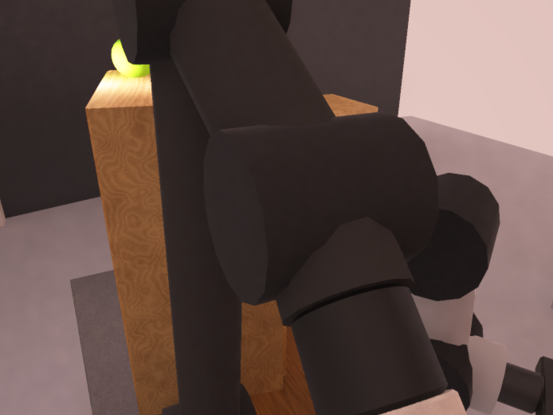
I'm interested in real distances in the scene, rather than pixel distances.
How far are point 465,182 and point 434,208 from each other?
0.219 metres

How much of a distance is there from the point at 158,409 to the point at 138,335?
17.0cm

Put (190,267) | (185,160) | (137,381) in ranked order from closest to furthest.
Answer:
1. (185,160)
2. (190,267)
3. (137,381)

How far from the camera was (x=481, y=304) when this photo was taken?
7.996 ft

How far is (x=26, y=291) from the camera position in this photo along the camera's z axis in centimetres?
257.0

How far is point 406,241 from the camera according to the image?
27.7 centimetres

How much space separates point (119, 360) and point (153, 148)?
53.2cm

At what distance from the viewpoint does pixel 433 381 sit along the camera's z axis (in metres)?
0.224

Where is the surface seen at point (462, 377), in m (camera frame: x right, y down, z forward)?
(0.181, 0.166, 0.437)

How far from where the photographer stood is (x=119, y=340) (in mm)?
999

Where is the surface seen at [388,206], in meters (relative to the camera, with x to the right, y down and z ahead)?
(0.064, 0.000, 0.259)

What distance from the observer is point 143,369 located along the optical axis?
768 millimetres

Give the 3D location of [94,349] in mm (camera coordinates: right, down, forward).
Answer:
(-390, 304, 974)

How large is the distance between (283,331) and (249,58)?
636 millimetres

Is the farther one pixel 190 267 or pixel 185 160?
pixel 190 267

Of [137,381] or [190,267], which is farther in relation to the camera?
[137,381]

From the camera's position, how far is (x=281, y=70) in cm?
29.0

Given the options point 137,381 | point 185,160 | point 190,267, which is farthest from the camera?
point 137,381

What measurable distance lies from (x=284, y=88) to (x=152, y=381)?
2.171ft

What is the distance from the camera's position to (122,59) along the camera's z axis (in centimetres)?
80.2

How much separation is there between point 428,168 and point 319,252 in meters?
0.088

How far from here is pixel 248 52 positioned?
0.957 feet
